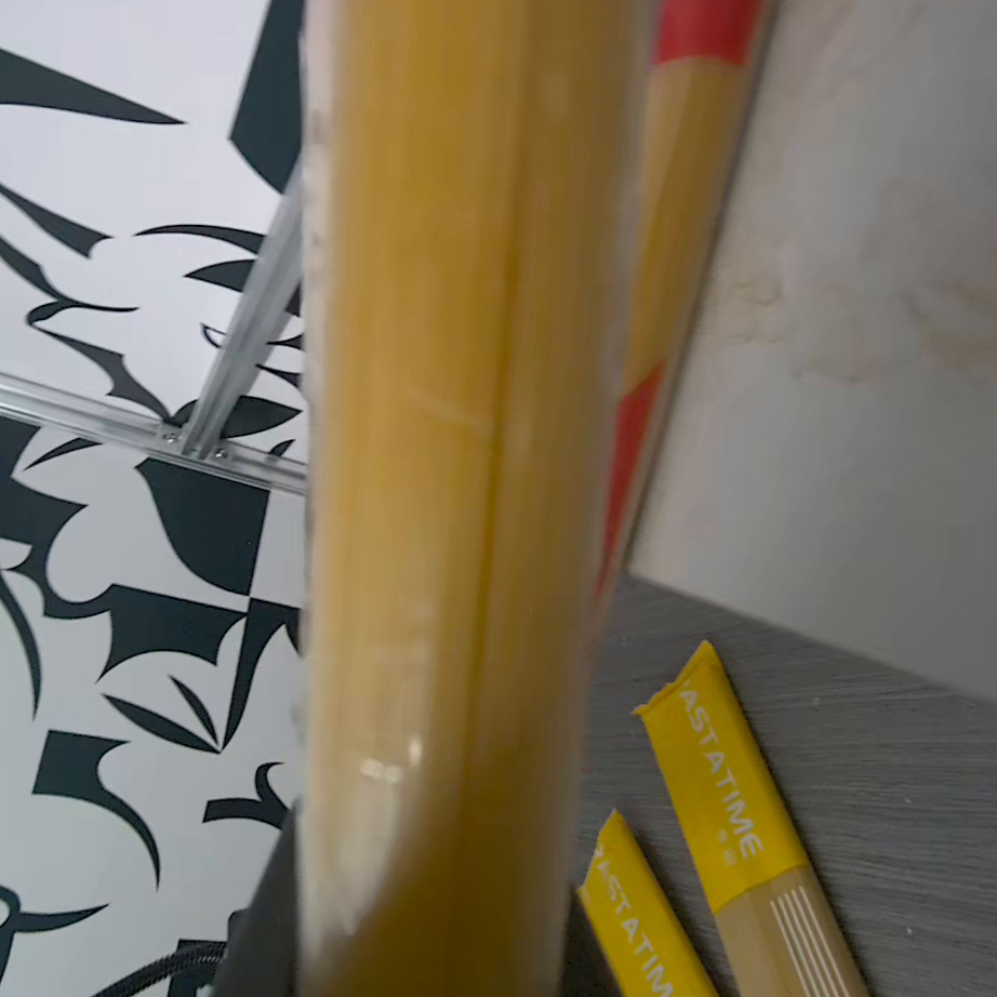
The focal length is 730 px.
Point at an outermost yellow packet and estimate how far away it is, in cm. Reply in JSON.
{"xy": [805, 995], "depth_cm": 42.2}
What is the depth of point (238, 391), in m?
0.715
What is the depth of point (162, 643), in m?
0.818
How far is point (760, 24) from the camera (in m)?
0.197
